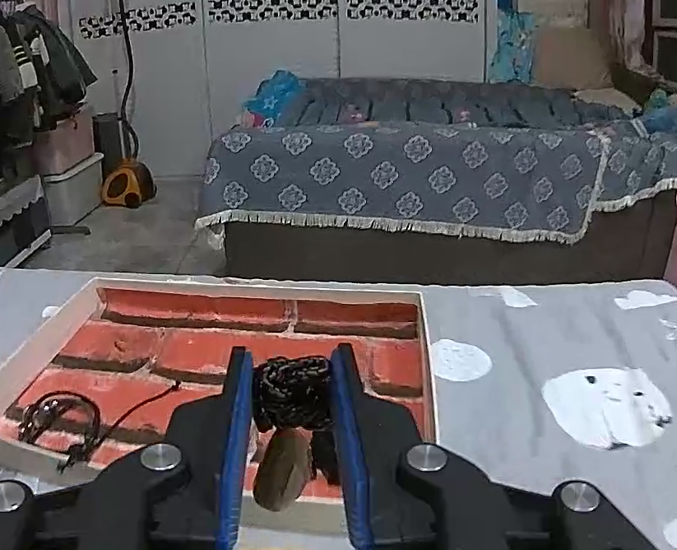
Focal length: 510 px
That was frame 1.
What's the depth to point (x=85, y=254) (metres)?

2.41 m.

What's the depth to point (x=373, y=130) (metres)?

1.51 m.

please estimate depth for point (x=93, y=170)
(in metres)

2.94 m.

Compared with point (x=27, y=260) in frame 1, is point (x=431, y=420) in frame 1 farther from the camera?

No.

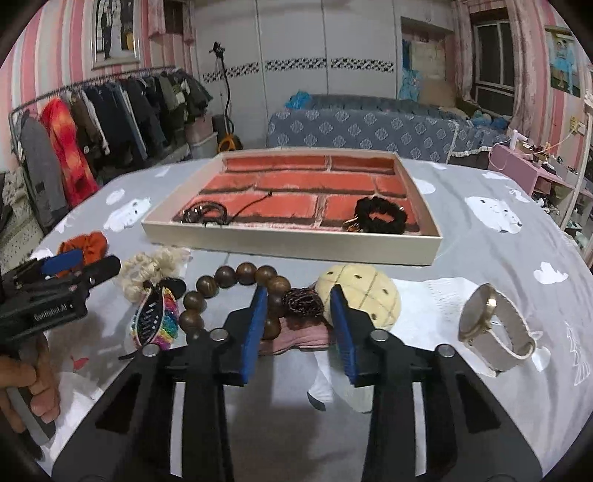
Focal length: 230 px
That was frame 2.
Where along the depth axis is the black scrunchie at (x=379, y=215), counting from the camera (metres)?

0.26 m.

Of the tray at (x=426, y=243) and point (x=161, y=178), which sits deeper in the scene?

Point (x=161, y=178).

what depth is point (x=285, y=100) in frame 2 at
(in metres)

2.96 m.

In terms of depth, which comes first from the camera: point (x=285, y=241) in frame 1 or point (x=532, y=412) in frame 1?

Point (x=532, y=412) in frame 1.

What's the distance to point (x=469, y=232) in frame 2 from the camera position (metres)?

0.22 m.

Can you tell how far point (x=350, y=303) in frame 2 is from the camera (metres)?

0.13 m.

